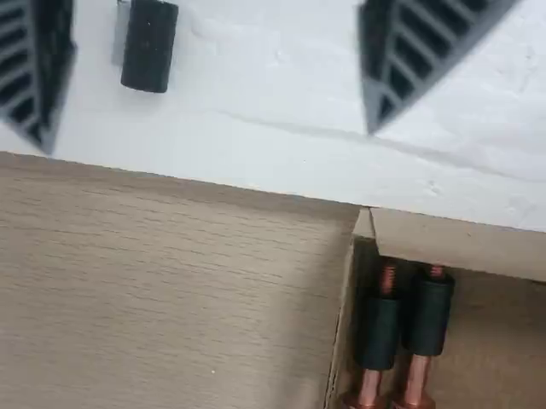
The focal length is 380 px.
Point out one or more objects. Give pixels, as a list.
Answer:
- cardboard box [427,242]
- black sleeve [150,45]

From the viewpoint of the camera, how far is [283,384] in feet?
0.891

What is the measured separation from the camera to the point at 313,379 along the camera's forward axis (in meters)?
0.270

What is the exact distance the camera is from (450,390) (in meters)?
0.259

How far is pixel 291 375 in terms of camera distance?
0.272 m

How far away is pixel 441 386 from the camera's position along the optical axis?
260 mm

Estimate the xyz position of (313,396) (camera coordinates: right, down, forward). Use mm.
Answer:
(22, 134, 269)

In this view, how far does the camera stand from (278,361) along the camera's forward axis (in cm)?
27.4

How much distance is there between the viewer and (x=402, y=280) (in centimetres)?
25.9

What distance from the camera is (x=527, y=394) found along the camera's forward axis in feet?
0.834
